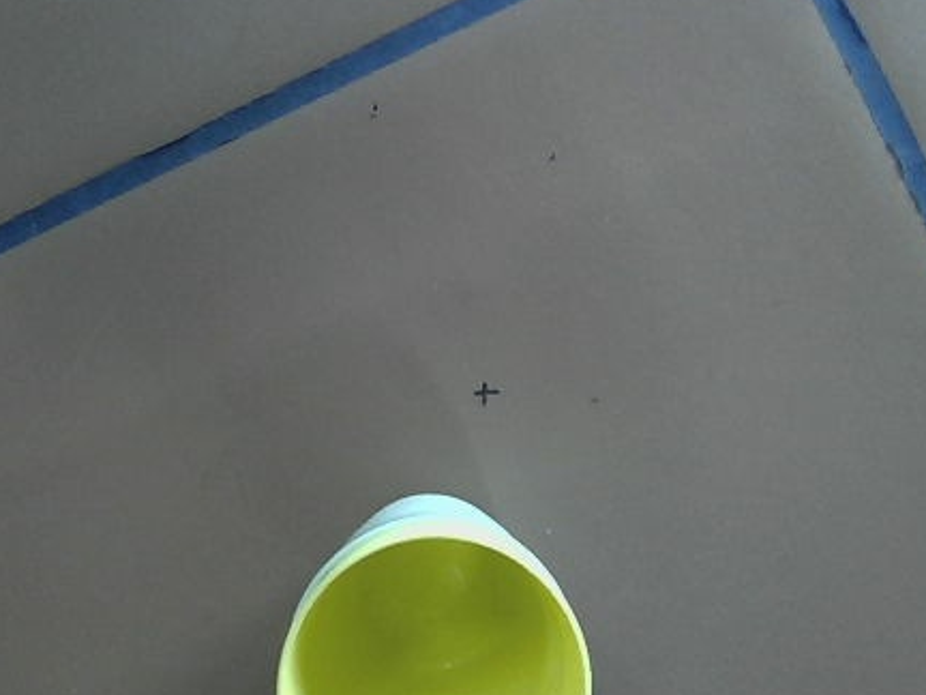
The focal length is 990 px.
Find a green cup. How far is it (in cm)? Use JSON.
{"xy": [434, 663], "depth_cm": 33.0}
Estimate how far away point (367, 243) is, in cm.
34.8
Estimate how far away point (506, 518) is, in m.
0.342
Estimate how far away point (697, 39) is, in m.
0.345
